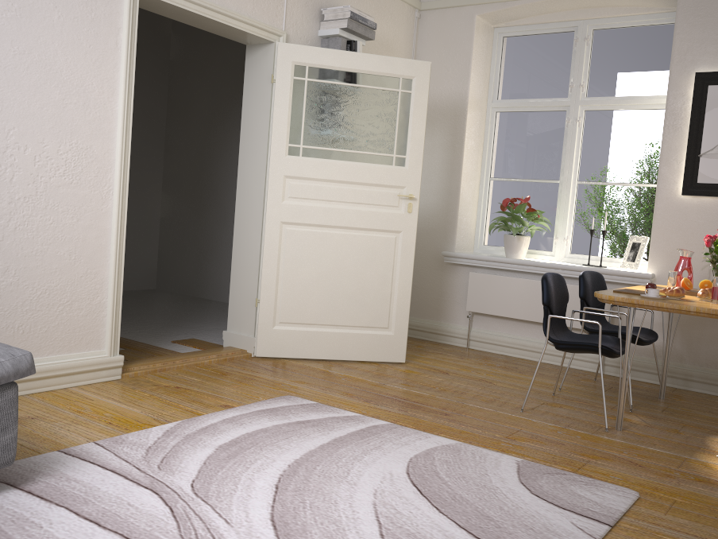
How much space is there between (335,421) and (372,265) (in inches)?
66.4

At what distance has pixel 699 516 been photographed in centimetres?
270

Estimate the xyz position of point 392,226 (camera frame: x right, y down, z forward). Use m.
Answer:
(0.24, -0.30, 5.02)

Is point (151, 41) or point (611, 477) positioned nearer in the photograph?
point (611, 477)

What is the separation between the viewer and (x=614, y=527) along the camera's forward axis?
2537 millimetres

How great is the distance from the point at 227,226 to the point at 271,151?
302cm

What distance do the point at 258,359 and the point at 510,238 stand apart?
7.44ft

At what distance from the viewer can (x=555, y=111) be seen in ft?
19.6

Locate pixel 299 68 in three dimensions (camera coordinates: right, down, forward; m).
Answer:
(-0.40, -1.37, 4.82)

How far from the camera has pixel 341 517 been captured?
2.42 m

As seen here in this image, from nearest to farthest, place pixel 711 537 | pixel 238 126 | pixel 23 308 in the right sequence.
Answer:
pixel 711 537
pixel 23 308
pixel 238 126

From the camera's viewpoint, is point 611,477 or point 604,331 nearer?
point 611,477

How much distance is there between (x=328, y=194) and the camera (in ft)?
16.1

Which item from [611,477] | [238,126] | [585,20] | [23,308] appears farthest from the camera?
[238,126]

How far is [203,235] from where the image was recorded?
312 inches

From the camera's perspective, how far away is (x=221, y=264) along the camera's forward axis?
7766mm

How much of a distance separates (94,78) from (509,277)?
11.3ft

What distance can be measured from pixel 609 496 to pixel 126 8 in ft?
11.2

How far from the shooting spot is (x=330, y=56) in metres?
4.83

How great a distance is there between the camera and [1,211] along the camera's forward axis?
345cm

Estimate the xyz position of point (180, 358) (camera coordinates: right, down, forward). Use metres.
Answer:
(-1.15, 0.57, 4.56)

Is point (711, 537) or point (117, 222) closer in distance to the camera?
point (711, 537)

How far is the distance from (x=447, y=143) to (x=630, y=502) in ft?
12.9
